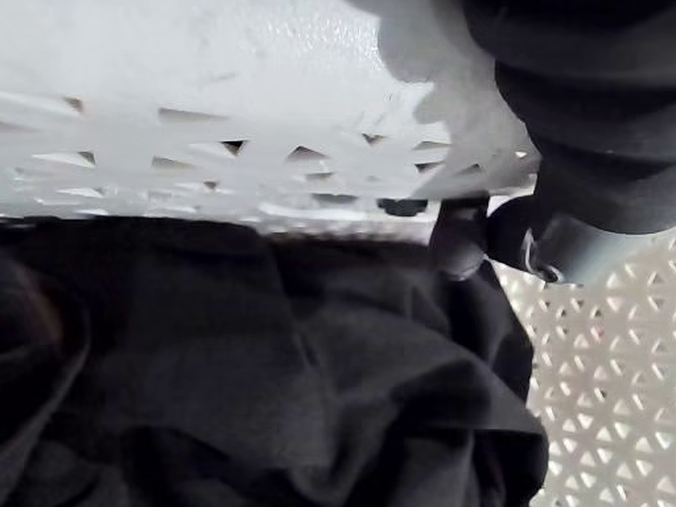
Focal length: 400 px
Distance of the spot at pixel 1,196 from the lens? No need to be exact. 4 inches
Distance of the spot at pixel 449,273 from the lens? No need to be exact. 5 inches
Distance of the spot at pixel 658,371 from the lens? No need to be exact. 6 inches
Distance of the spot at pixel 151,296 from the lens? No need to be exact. 5 inches
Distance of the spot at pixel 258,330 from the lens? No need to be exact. 5 inches
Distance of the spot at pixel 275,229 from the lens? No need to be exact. 5 inches
